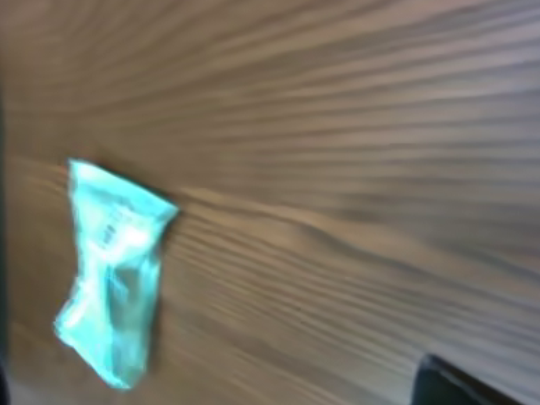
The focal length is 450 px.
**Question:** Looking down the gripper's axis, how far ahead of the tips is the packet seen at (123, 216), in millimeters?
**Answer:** 156 mm

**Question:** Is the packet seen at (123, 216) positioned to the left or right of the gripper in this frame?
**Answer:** left

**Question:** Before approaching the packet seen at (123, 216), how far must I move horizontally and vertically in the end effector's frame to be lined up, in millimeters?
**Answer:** left by 48 mm; down by 35 mm

